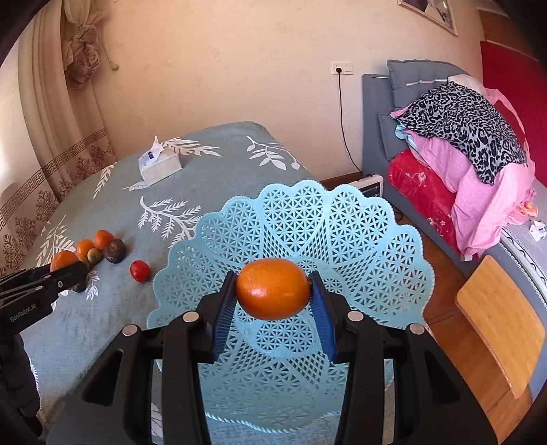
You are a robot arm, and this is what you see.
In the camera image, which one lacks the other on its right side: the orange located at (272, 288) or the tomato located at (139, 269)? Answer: the orange
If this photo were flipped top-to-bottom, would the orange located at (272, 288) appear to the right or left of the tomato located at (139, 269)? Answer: right
